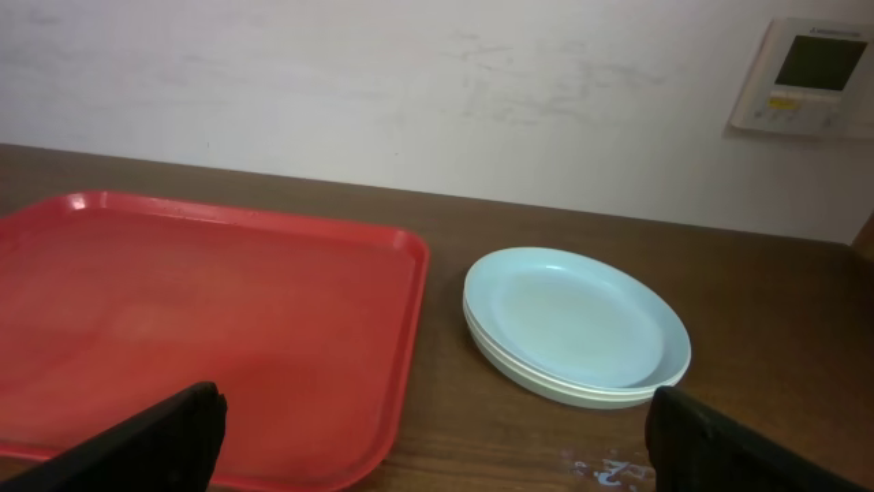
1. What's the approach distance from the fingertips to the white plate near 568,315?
27.2cm
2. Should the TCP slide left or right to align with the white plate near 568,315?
Right
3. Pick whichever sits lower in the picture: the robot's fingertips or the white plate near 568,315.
The robot's fingertips
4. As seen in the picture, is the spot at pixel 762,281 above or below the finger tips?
Above
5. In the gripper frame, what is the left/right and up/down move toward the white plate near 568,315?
12.3cm right / 15.6cm down
